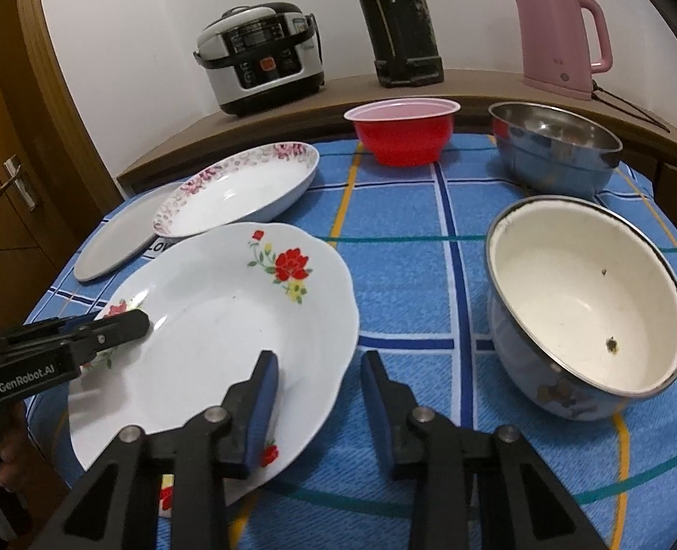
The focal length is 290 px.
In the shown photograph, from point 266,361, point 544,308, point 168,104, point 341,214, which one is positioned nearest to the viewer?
point 266,361

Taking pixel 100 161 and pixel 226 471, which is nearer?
pixel 226 471

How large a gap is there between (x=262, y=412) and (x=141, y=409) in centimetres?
9.8

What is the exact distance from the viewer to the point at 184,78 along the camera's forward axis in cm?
61.9

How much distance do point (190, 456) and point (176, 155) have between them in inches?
20.38

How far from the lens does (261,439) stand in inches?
3.19

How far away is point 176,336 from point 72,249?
2.242 feet

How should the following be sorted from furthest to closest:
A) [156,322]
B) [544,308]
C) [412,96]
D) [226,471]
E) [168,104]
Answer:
[168,104], [412,96], [156,322], [544,308], [226,471]

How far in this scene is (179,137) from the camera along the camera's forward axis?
535 millimetres

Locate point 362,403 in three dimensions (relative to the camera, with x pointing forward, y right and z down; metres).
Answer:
(0.119, 0.011, 0.056)

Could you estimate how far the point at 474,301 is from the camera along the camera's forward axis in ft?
0.500

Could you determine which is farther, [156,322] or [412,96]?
[412,96]

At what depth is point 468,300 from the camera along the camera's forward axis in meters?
0.153

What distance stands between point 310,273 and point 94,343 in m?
0.129

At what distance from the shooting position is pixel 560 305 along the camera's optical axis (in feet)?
0.431

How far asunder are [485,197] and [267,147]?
0.793ft

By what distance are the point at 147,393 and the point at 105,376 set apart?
34 mm

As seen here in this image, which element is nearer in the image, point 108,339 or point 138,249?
point 108,339

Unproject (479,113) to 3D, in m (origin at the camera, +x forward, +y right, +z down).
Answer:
(0.310, 0.190, -0.213)

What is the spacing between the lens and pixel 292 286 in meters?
0.160

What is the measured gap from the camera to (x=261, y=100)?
0.420m

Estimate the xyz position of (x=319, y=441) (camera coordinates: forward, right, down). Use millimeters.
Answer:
(110, -7, 70)

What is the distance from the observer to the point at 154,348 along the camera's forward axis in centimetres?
15.4
